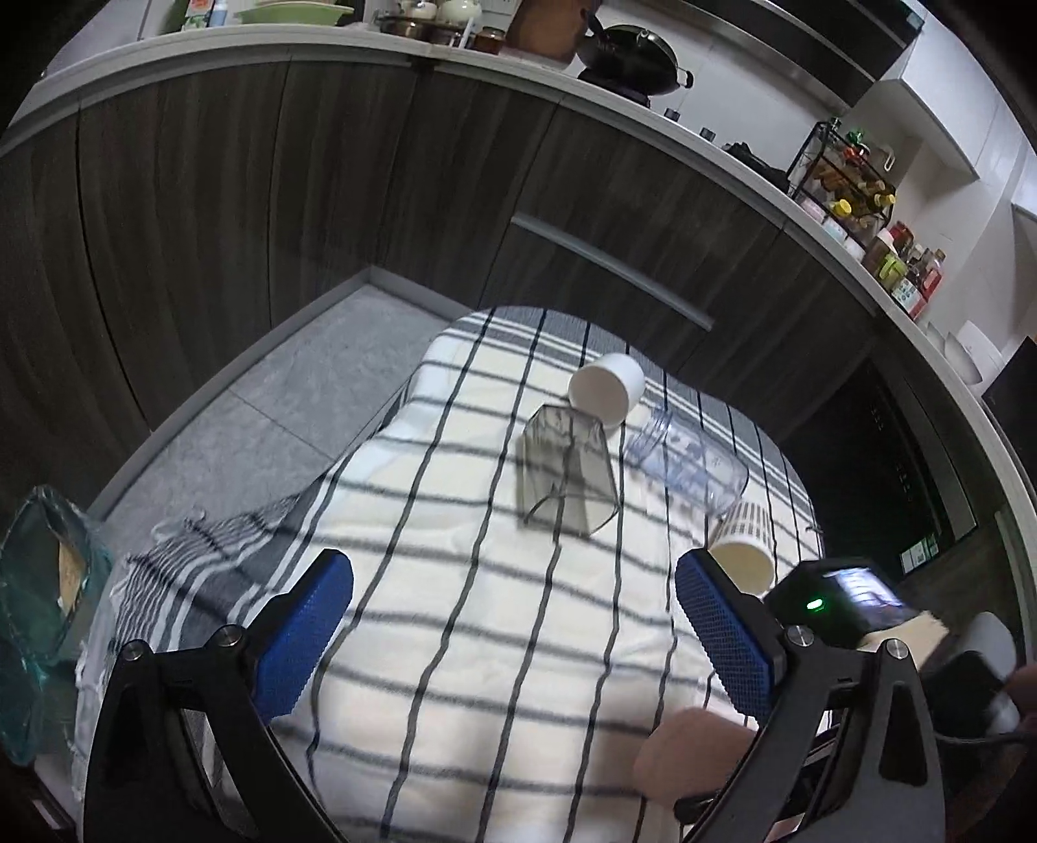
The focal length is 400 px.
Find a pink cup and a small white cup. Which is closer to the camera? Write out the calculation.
Pink cup: at (687, 753), depth ≈ 16.1 cm
Small white cup: at (606, 393), depth ≈ 38.4 cm
Compare the depths: 16.1 < 38.4
Closer: pink cup
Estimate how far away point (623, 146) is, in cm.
70.1
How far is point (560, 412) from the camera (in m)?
0.332
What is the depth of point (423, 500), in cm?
29.5
